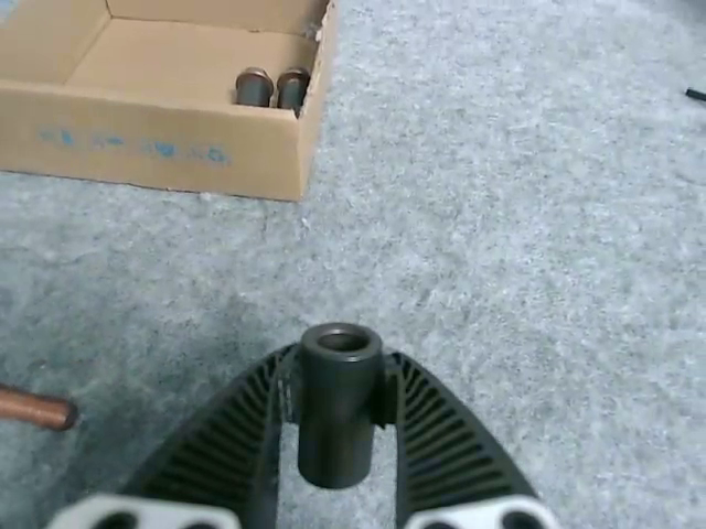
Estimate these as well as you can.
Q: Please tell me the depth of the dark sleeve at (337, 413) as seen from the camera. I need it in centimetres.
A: Estimated at 11.7 cm.
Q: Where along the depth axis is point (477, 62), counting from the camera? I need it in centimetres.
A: It's about 32.4 cm away.
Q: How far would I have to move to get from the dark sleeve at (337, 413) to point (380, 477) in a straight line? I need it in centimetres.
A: Close to 6.8 cm.
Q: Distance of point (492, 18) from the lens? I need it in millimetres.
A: 358 mm from the camera.
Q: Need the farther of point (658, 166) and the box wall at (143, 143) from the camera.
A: My answer is point (658, 166).
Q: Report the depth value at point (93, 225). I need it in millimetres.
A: Maybe 229 mm.
